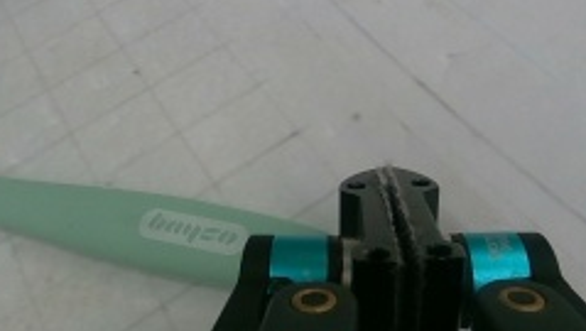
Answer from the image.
Question: Depth estimate for the point at (25, 84), please.
Answer: 15.8 cm

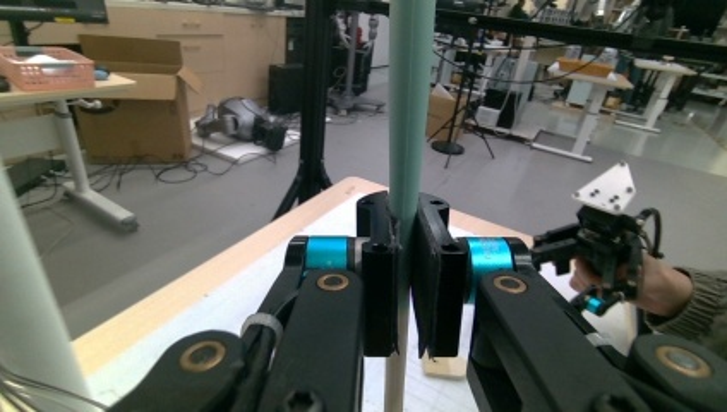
Question: Depth estimate for the point at (132, 24), please.
Answer: 231.2 cm

